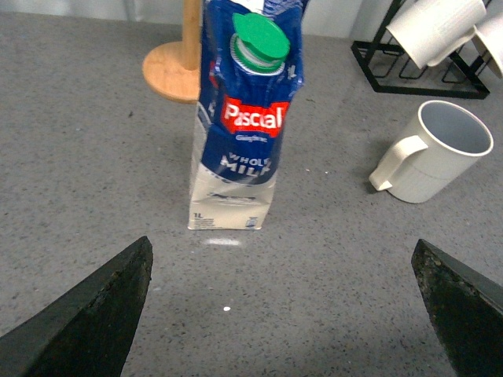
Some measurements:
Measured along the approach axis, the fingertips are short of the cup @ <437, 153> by 21 cm.
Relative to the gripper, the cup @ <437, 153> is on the right.
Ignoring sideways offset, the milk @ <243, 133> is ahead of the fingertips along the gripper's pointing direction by 10 cm.
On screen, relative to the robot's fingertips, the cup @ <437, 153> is higher.
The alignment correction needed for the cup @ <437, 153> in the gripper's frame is 18 cm to the right and 5 cm down.
